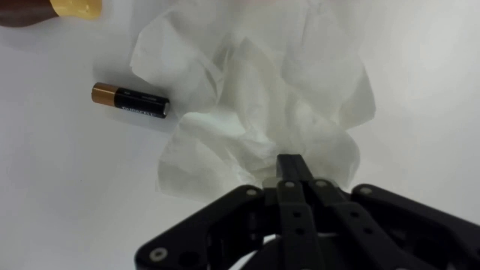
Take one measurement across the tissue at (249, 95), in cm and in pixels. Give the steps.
Actual size ≈ 12.1 cm
Edge pixels: (173, 103), (370, 83)
Size in the image = √((370 − 173)² + (103 − 83)²) = 198 px
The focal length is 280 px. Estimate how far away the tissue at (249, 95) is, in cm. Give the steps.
Distance = focal length × actual size ÷ size in the image = 280 × 12.1 ÷ 198 = 17.1 cm
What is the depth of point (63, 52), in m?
0.179
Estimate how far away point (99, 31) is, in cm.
17.2
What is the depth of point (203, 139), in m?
0.172
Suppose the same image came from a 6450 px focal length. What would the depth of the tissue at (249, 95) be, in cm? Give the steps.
Distance = focal length × actual size ÷ size in the image = 6450 × 12.1 ÷ 198 = 394.2 cm
